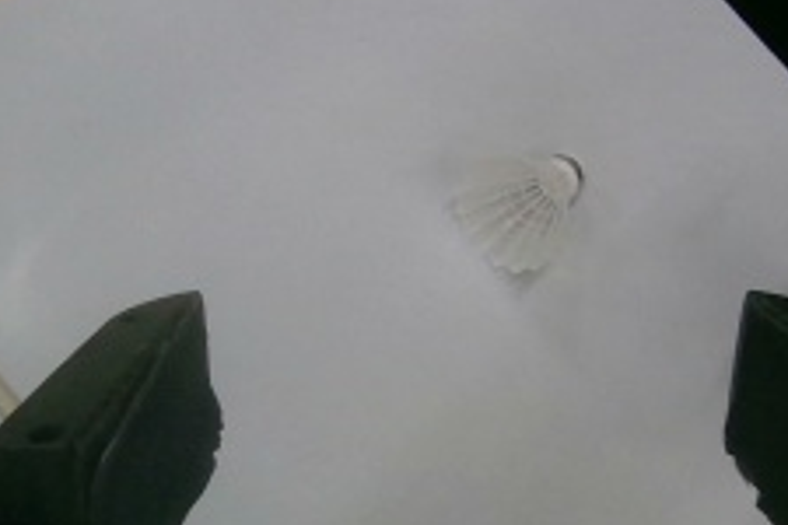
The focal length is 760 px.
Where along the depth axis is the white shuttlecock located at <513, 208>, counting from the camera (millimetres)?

430 mm

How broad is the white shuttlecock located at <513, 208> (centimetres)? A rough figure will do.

7 cm

